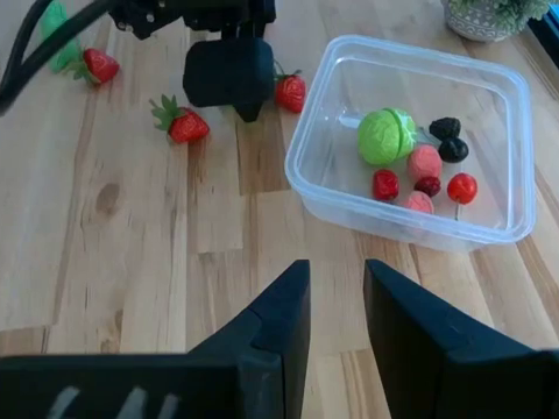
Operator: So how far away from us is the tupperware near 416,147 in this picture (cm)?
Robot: about 32.7 centimeters
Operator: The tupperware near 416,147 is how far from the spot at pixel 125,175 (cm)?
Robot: about 25.4 centimeters
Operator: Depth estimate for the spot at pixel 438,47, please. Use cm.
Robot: about 41.7 centimeters
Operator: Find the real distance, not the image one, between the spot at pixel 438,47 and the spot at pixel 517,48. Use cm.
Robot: about 9.5 centimeters
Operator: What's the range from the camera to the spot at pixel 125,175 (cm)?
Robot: about 33.4 centimeters
